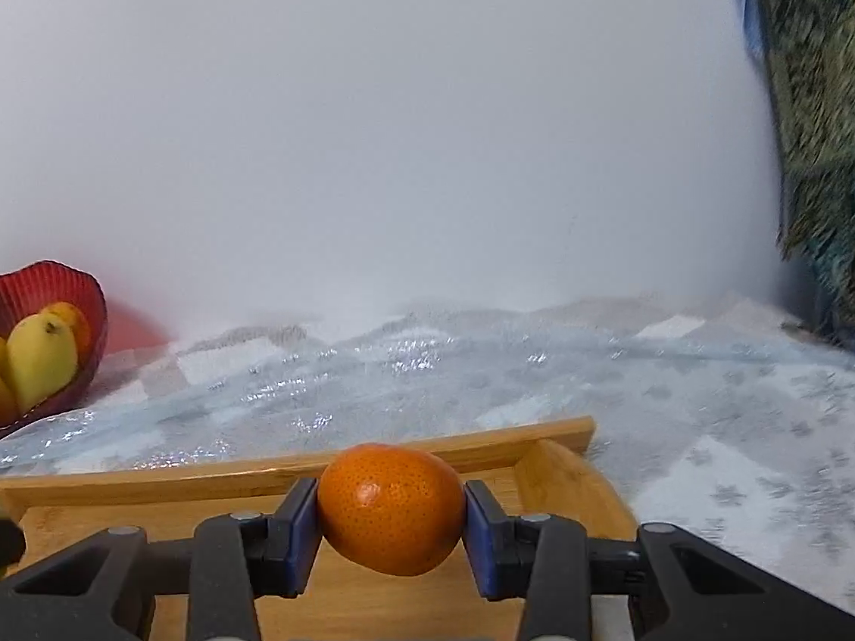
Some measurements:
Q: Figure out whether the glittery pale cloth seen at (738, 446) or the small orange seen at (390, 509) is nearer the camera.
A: The small orange, I think.
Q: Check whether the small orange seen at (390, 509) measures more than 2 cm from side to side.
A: yes
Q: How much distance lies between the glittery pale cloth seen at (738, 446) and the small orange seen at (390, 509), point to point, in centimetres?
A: I'd say 25.3 cm.
